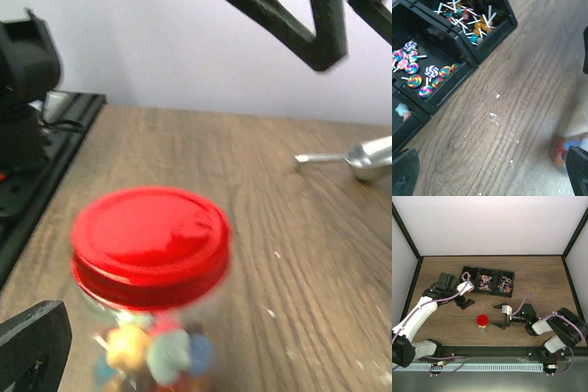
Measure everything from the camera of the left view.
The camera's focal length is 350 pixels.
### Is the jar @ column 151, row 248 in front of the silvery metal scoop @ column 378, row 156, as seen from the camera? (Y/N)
Y

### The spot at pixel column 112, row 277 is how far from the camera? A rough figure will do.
12 centimetres

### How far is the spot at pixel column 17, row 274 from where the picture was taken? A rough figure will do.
28 centimetres

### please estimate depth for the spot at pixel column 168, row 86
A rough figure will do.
67 centimetres

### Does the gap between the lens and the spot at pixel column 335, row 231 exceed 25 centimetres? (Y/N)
Y

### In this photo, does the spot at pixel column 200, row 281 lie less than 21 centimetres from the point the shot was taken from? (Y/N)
Y

